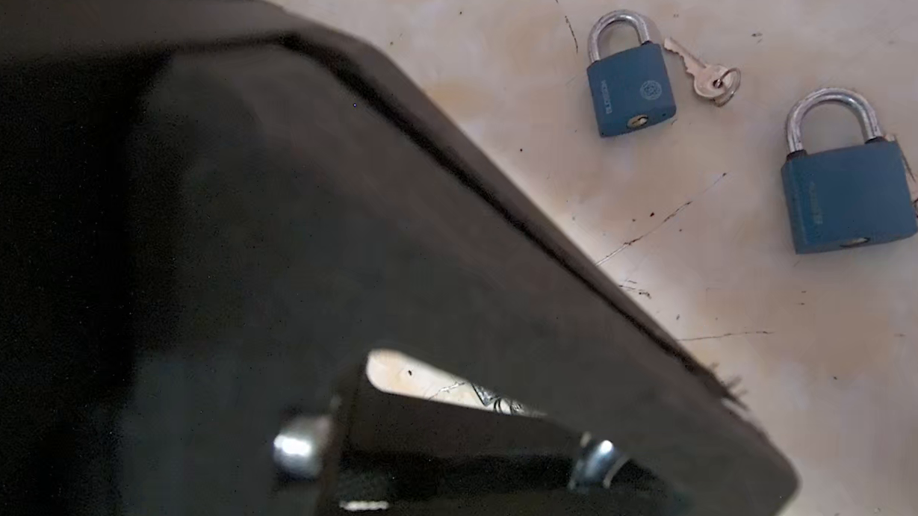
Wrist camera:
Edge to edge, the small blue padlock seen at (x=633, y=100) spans 3.6 centimeters.
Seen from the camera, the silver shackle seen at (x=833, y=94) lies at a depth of 23.5 centimeters.
